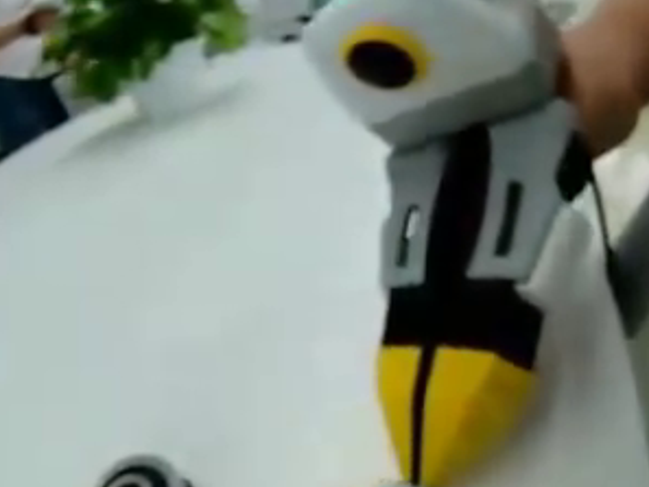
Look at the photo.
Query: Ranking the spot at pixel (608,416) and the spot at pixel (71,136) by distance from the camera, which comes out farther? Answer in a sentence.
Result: Between the spot at pixel (608,416) and the spot at pixel (71,136), the greater distance from the camera belongs to the spot at pixel (71,136).
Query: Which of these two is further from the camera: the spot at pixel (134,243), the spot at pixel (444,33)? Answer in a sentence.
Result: Between the spot at pixel (134,243) and the spot at pixel (444,33), the object deeper in the scene is the spot at pixel (134,243).
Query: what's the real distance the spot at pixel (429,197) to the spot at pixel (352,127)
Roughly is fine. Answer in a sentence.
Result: The real-world distance between the spot at pixel (429,197) and the spot at pixel (352,127) is approximately 352 mm.
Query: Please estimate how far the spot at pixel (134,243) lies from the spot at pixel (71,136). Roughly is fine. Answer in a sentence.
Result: The 3D distance between the spot at pixel (134,243) and the spot at pixel (71,136) comes to 728 mm.
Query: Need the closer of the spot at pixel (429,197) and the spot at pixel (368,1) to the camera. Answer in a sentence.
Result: Between the spot at pixel (429,197) and the spot at pixel (368,1), the one closer to the camera is the spot at pixel (368,1).
